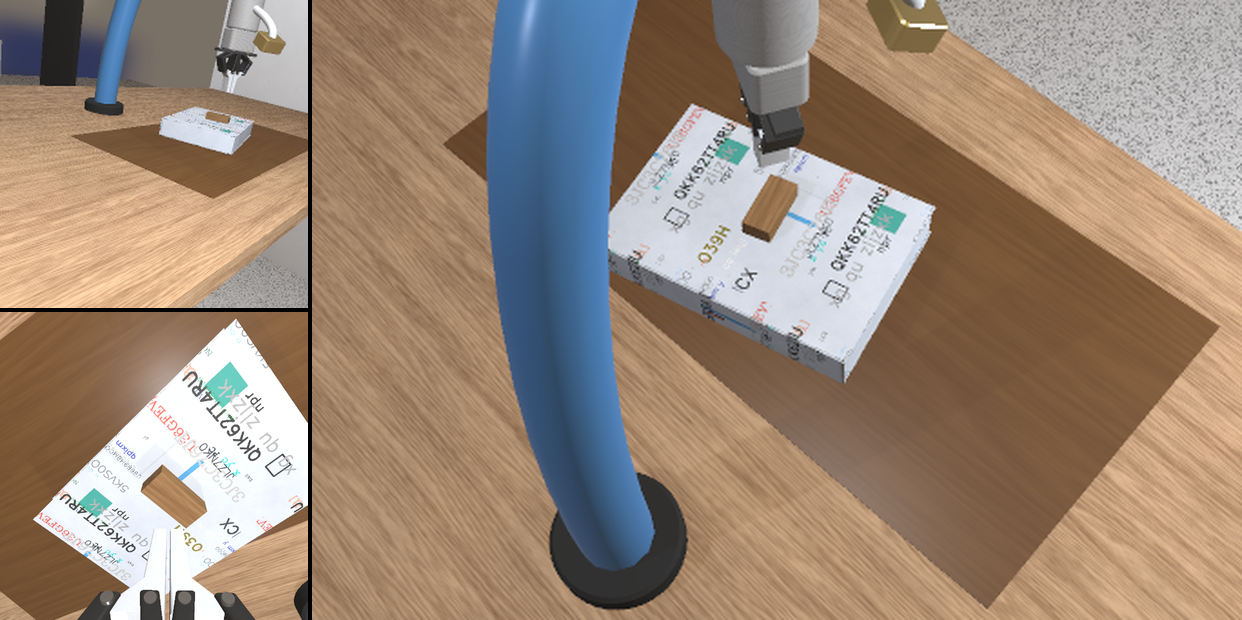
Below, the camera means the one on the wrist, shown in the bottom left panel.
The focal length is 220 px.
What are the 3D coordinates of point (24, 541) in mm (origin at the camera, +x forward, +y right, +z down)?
(259, -144, 84)

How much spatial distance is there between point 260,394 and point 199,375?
4.3 centimetres

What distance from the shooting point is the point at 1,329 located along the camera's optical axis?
175 millimetres

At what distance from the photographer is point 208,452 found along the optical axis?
0.163m

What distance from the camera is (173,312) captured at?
0.159 meters

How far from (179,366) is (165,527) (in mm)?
134

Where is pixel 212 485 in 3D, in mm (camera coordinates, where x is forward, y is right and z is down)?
(174, 47, 15)

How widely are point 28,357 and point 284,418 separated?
19.8cm

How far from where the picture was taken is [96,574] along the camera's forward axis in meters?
0.273

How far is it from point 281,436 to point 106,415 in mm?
140

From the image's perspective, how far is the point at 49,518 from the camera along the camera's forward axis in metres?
0.199

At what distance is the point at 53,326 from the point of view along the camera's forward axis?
0.170 meters

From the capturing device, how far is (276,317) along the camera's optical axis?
154 millimetres

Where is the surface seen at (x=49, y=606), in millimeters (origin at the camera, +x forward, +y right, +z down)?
(303, -137, 184)

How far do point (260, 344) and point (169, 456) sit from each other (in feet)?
0.357

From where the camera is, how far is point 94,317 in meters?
0.165

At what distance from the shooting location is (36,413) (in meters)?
0.198
